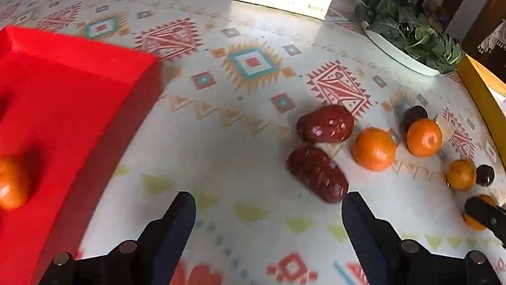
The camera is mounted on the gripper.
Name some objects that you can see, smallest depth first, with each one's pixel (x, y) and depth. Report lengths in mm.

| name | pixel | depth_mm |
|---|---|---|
| dark red date | [307, 163] | 151 |
| dark red date | [331, 123] | 176 |
| small dark round fruit | [414, 114] | 222 |
| white plate | [394, 52] | 326 |

